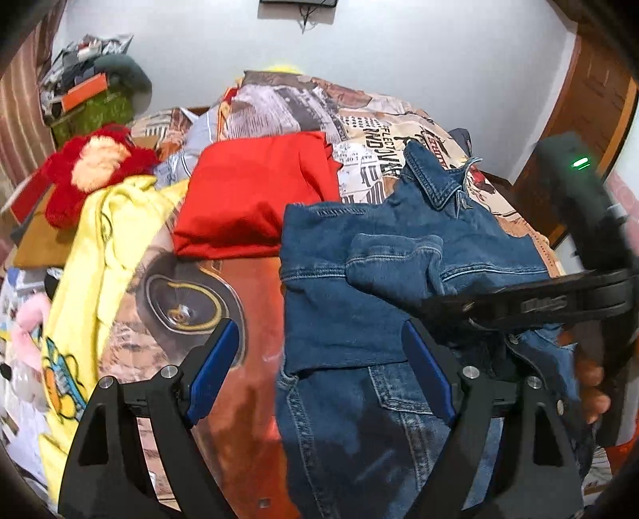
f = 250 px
In camera coordinates, pixel (378,216) has a depth of 30.5 centimetres.
The difference in camera distance, pixel (410,129) minus pixel (378,224), is 26.8 centimetres.
The range from the camera to pixel (128,133) is 39.0 centimetres.
In camera coordinates, pixel (232,287) has a depth of 26.1 centimetres.
Given pixel (225,87) and pixel (193,370), the farther one from the lens is pixel (225,87).
The vector from pixel (232,287) to pixel (378,216) has a length of 19.7 centimetres.
In the real scene, pixel (225,87) and pixel (193,370) are separated by 155.9 centimetres, point to point.
